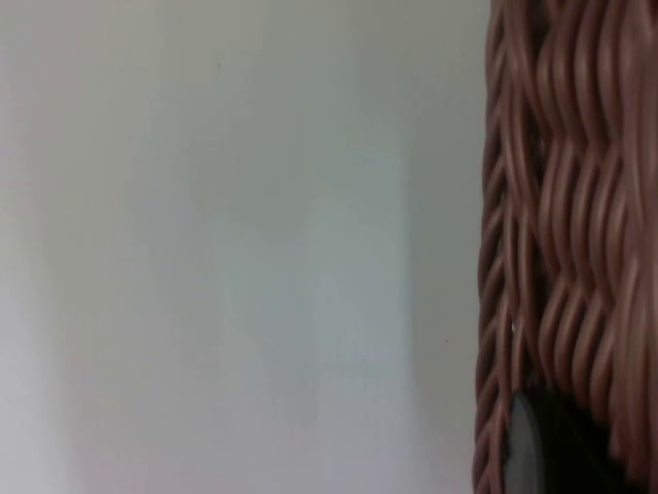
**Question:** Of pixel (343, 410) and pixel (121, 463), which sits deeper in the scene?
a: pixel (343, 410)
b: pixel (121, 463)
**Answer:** a

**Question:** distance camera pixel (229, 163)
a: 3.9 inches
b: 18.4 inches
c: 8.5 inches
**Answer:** c

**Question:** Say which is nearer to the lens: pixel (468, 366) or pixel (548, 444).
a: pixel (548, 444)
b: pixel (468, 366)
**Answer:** a

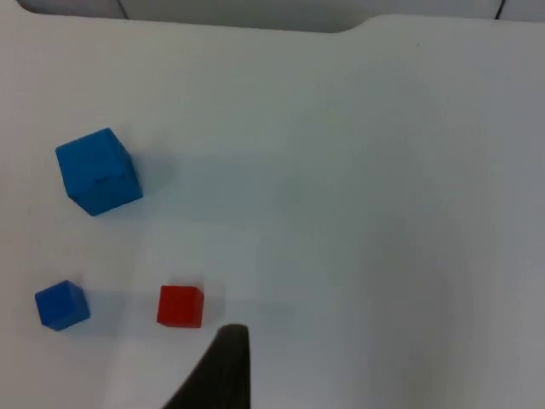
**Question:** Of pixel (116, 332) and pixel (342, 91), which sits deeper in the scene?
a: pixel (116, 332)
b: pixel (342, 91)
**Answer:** b

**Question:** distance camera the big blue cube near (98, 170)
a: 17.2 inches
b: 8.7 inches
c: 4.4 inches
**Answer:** a

